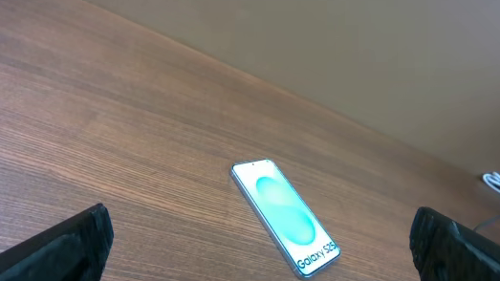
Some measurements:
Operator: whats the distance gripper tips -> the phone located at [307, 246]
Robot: 10 in.
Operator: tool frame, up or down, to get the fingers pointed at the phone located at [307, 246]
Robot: Down.
